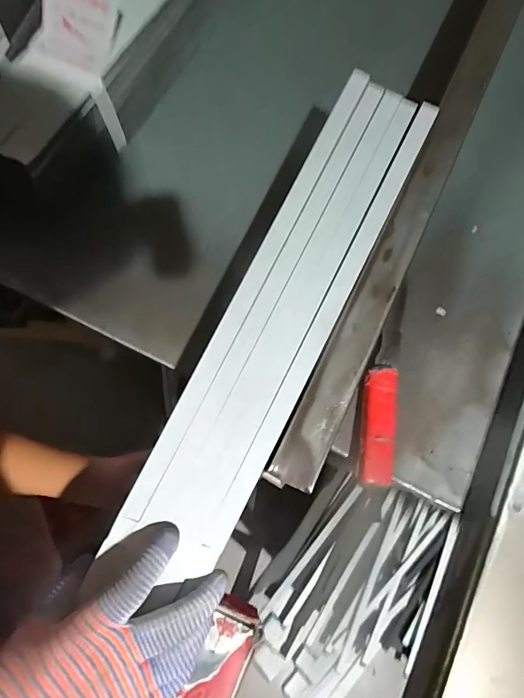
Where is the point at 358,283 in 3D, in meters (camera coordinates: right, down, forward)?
(0.085, -0.058, 0.338)

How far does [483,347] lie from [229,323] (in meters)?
0.282

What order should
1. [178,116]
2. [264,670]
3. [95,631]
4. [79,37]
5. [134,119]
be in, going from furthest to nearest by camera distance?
1. [264,670]
2. [178,116]
3. [134,119]
4. [79,37]
5. [95,631]

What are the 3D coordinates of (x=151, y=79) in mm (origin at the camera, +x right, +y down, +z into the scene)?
(-127, -312, 443)

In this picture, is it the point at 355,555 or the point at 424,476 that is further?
the point at 355,555

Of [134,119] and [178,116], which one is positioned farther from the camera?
[178,116]

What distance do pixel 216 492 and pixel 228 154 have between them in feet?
1.998

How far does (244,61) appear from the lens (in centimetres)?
51.9

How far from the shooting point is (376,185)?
353 mm

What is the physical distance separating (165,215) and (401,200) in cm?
24.9

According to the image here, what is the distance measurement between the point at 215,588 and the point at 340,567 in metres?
0.910

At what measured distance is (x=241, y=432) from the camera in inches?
12.16

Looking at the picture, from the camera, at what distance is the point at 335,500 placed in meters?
1.065

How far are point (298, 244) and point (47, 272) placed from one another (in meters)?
0.284

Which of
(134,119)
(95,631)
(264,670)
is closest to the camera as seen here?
(95,631)

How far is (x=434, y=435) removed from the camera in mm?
391

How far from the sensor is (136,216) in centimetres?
42.4

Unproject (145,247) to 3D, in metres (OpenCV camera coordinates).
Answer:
(-0.135, -0.117, 0.441)

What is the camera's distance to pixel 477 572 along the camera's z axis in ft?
1.166

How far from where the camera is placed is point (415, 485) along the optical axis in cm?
38.3

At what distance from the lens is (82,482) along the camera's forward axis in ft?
1.402

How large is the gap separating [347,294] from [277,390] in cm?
10.6

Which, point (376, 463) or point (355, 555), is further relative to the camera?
point (355, 555)
